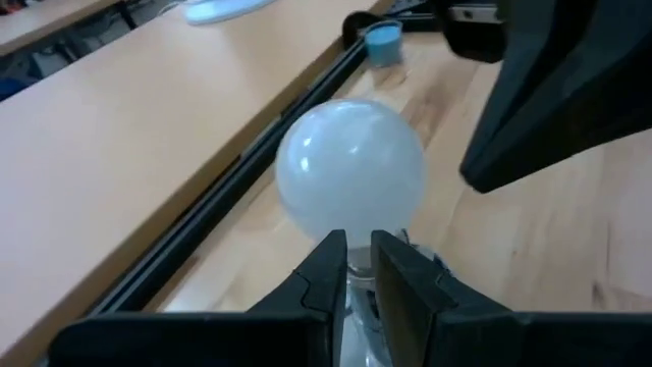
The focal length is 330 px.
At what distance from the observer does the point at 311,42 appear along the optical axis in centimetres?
56.1

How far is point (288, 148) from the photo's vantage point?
0.412 feet

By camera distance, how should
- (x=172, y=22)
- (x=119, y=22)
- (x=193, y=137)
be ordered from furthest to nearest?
(x=119, y=22) → (x=172, y=22) → (x=193, y=137)

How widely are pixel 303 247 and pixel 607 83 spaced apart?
0.219m

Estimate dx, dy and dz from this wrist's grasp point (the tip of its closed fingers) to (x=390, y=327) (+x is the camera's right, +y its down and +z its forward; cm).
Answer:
(0.6, 1.7, -2.5)

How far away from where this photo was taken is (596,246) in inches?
8.54

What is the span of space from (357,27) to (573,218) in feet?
1.362

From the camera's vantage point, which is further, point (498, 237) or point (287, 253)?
point (287, 253)

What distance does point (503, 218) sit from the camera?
0.247m

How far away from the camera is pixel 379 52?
442 millimetres

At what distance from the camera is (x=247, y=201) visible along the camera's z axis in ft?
1.078

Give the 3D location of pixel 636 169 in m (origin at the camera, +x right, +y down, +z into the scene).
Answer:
(0.235, -0.013, 0.250)

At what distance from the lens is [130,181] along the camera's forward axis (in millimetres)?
391

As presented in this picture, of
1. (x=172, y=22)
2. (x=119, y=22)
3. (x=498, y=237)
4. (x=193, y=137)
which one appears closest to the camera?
(x=498, y=237)

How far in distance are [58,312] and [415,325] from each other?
13.44 inches

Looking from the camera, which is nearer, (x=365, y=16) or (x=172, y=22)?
(x=365, y=16)

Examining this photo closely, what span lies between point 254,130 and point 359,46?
7.87 inches

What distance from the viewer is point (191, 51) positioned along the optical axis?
685 mm

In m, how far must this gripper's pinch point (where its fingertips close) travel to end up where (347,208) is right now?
0.015

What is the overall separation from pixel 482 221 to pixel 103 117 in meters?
0.597

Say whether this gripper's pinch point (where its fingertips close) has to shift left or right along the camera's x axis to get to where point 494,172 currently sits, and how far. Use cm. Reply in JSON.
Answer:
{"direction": "right", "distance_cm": 4.7}

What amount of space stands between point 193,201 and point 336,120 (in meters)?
0.291

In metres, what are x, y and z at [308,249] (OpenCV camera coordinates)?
(-0.017, 0.051, 0.271)

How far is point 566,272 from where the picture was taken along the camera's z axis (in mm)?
209

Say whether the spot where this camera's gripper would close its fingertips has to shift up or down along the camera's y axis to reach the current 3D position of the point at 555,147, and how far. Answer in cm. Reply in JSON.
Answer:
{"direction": "up", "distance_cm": 3.2}

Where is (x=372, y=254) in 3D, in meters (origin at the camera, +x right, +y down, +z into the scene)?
(0.013, 0.021, 0.102)
